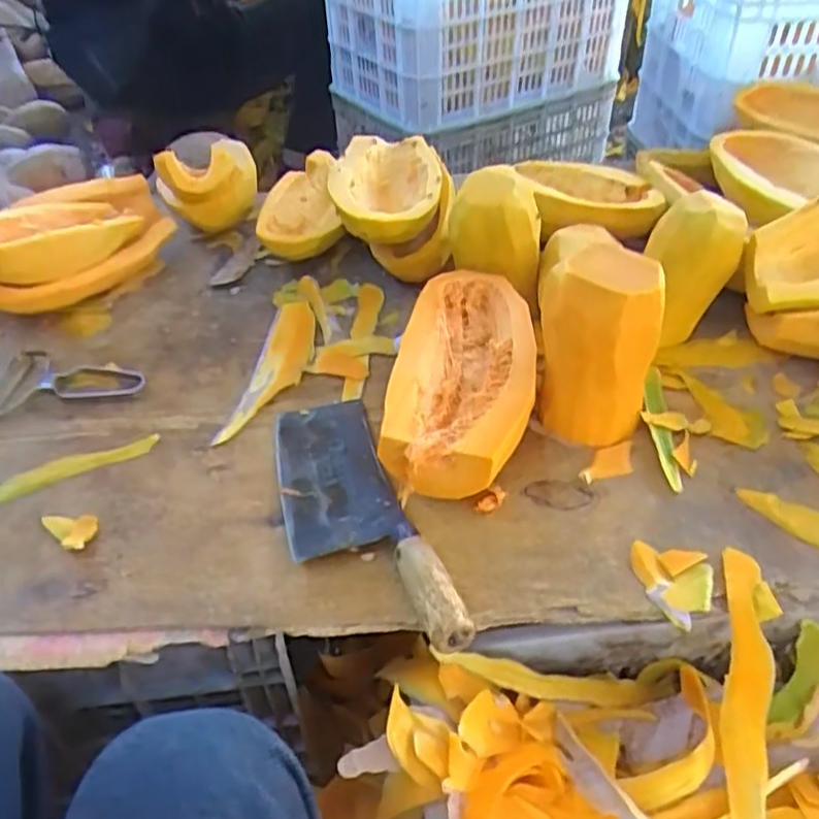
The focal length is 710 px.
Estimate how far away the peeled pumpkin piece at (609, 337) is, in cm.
55.2
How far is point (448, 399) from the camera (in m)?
0.551
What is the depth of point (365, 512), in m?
0.498
